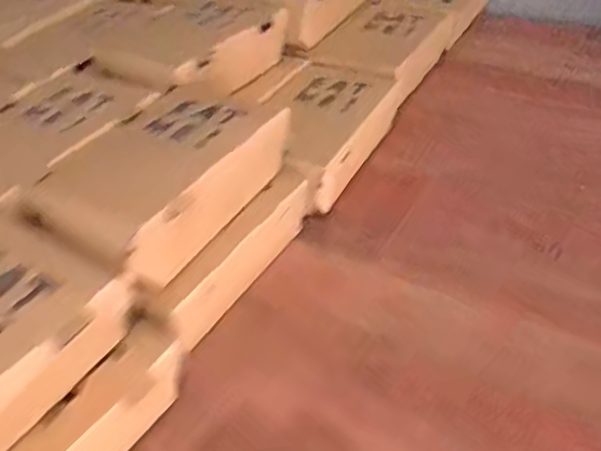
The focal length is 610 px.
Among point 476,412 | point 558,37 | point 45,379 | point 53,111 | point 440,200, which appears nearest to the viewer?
point 45,379

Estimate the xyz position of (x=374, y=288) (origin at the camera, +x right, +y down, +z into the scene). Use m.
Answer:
(0.050, 0.042, 0.410)

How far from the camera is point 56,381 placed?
283 mm

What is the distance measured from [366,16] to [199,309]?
39.6 centimetres

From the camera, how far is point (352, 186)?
49.5 cm

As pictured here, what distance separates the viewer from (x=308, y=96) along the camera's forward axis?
515 mm

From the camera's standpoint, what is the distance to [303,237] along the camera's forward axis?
0.453 m

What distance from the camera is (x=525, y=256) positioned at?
1.372 ft

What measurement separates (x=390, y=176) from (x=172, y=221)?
22.5 centimetres

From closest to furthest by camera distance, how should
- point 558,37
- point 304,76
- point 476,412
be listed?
point 476,412 → point 304,76 → point 558,37

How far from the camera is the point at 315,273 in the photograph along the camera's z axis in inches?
16.76

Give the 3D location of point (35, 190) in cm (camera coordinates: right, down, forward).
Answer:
(-14.8, -1.9, 34.1)

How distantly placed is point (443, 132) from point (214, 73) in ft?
0.679

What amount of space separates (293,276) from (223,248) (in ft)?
0.202

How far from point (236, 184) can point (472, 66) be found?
0.357 m

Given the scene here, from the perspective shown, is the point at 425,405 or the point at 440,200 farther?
the point at 440,200

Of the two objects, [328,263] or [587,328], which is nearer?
[587,328]

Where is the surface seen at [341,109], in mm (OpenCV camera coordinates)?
(33, -94, 498)

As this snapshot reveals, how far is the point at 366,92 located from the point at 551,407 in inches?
11.29

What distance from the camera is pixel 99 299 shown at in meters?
0.282

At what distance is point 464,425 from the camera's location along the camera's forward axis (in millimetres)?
329

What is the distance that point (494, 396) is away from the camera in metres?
0.340
